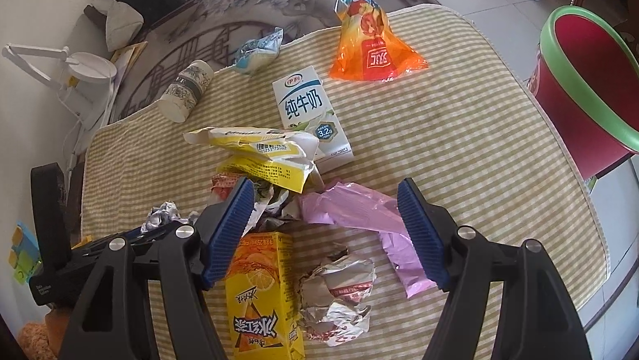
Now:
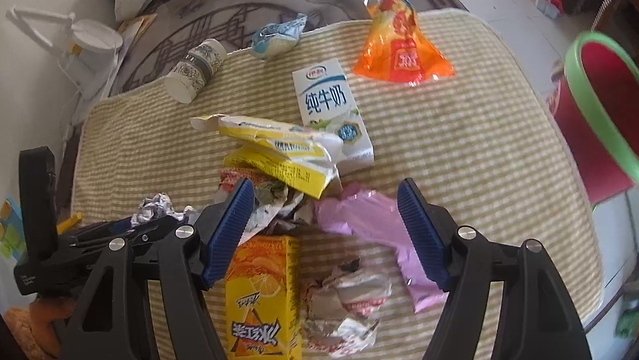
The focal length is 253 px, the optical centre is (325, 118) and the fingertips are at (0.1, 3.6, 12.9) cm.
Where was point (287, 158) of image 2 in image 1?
[269, 158]
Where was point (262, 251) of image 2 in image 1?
[255, 247]
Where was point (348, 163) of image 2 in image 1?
[328, 160]
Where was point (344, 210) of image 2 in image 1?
[324, 201]
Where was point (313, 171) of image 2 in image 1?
[292, 168]
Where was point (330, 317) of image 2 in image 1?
[319, 304]
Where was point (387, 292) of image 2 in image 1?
[371, 276]
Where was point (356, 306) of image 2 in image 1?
[342, 291]
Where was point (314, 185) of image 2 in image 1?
[295, 181]
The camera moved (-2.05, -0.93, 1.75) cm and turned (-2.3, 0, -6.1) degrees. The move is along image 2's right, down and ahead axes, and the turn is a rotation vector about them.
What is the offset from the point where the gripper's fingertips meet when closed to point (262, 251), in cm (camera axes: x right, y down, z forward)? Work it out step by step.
In image 1: (255, 247)
Lens distortion: large, but it has little effect on this depth
Corrected for the turn = (255, 247) rotated by (2.3, 0, 6.1) degrees = (244, 227)
Disparity in y = 227 − 251 = -24 px
Pixels from centre = 227 − 118 = 109 px
Depth = (focal length × move down − pixels from centre × move ahead) / disparity = (253 × (-0.93) − 109 × 1.75) / (-24) = (-235.29 − 190.75) / (-24) = -426.04 / (-24) = 17.8 cm
Right of the camera ≈ -5.0 cm
Down from the camera ≈ 10.6 cm
From the fingertips = (right, down, depth) − fingertips = (-5.0, 10.6, 17.8) − (0.1, 3.6, 12.9) = (-5.1, 7.0, 4.9) cm
Would closing now pinch that exact spot? no
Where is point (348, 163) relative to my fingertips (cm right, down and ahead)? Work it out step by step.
In image 1: (328, 160)
Lens distortion: small
Corrected for the turn = (328, 160) rotated by (2.3, 0, 6.1) degrees = (324, 150)
Disparity in x = 324 − 348 = -24 px
Pixels from centre = 324 − 325 = -1 px
Depth = (focal length × move right − pixels from centre × move ahead) / disparity = (253 × (-2.05) − (-1) × 1.75) / (-24) = (-518.65 − (-1.75)) / (-24) = -516.9 / (-24) = 21.5 cm
Right of the camera = (x − centre x) × depth / focal length = (348 − 325) × 21.5 / 253 = 2.0 cm
Down from the camera = (y − centre y) × depth / focal length = (163 − 118) × 21.5 / 253 = 3.8 cm
From the fingertips = (right, down, depth) − fingertips = (2.0, 3.8, 21.5) − (0.1, 3.6, 12.9) = (1.9, 0.2, 8.6) cm
Would closing now pinch that exact spot? no
